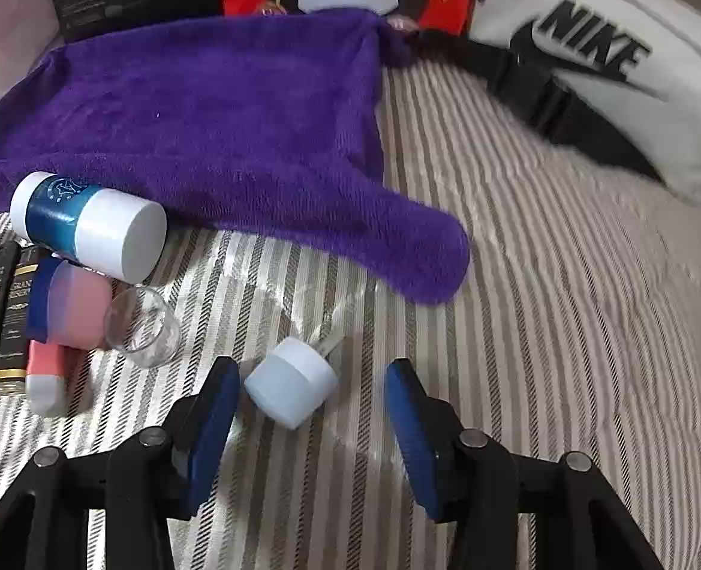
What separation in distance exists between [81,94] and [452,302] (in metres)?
0.341

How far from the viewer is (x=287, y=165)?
128mm

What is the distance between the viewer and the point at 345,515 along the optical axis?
101 millimetres

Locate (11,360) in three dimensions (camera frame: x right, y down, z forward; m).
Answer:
(-0.142, 0.035, 0.104)

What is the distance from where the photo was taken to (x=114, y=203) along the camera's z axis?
0.393 ft

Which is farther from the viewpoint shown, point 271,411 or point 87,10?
point 87,10

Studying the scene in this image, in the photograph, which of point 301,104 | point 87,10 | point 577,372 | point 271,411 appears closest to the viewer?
point 271,411

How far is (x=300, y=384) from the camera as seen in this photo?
0.106 metres

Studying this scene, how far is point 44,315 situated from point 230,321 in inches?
2.92

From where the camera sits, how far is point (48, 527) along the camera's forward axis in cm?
3.9

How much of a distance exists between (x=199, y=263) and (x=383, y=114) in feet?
0.500

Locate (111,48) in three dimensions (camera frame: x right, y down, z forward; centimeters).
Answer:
(-22.5, -23.0, 24.6)

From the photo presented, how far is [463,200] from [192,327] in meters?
0.143

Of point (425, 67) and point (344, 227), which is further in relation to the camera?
point (425, 67)

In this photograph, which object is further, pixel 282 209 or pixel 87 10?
pixel 87 10

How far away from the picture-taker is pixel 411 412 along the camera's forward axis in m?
0.092

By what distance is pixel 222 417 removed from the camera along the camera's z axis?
0.093 m

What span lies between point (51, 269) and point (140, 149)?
0.107 m

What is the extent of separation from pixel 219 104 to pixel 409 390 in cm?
21.2

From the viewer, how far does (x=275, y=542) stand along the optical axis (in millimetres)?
94

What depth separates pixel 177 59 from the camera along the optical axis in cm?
25.2

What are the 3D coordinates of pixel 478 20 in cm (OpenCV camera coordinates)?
(12.5, -23.7, 25.9)

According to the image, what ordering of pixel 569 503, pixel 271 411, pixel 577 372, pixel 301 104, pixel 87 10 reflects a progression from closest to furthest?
pixel 569 503
pixel 271 411
pixel 577 372
pixel 301 104
pixel 87 10
